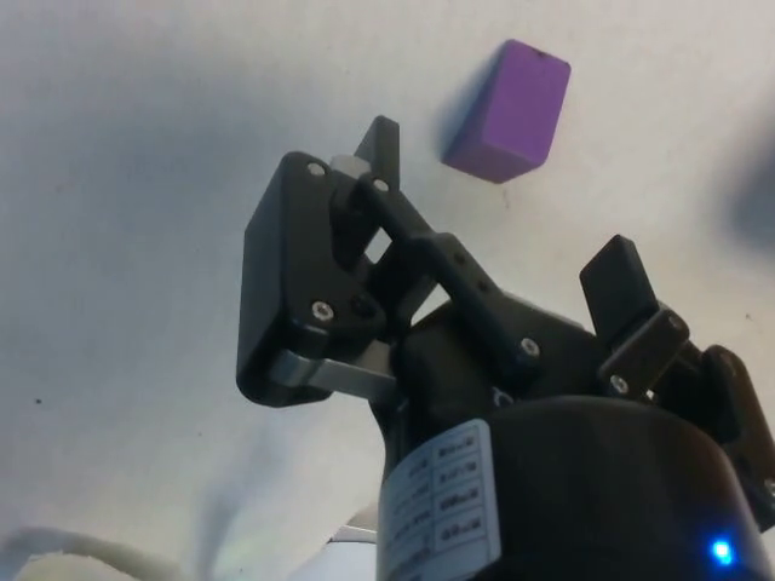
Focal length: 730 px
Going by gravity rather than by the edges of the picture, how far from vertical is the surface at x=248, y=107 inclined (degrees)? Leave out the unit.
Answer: 90
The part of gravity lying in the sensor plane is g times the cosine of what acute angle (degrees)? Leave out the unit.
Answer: 51
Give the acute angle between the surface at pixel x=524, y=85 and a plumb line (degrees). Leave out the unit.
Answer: 44
